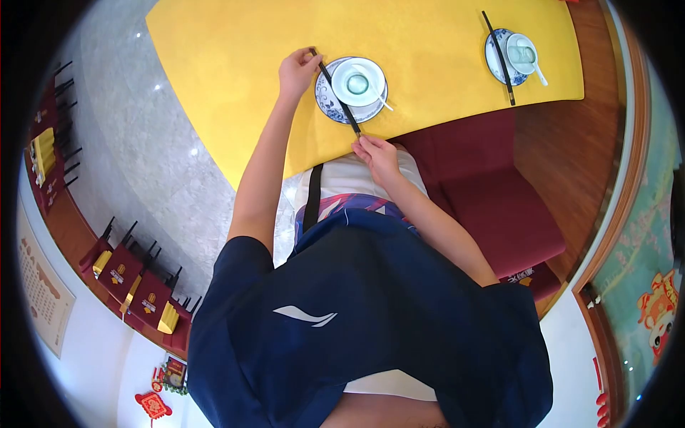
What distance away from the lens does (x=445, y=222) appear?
1.286 ft

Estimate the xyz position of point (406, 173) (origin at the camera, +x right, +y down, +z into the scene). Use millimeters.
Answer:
(157, -137, 641)

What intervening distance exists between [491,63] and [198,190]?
1.946 m

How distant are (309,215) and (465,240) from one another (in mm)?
328

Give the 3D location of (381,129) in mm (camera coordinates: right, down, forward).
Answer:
(67, -223, 512)

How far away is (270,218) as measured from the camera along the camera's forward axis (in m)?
0.359

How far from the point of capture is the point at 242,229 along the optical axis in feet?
1.020

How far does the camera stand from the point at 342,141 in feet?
1.752

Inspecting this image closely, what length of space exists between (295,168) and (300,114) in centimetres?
15.3

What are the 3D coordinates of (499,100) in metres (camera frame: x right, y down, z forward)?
(0.391, -0.320, 0.430)

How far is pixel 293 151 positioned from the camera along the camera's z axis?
21.37 inches

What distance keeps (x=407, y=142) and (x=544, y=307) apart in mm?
1438

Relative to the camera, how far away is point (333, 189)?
521mm

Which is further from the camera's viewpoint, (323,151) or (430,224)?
(323,151)

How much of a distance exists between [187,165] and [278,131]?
151.3 centimetres

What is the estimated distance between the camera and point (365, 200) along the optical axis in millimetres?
486

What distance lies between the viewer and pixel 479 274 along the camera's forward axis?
1.034 feet

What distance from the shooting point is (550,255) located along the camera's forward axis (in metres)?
0.569

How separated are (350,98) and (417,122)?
0.603 ft
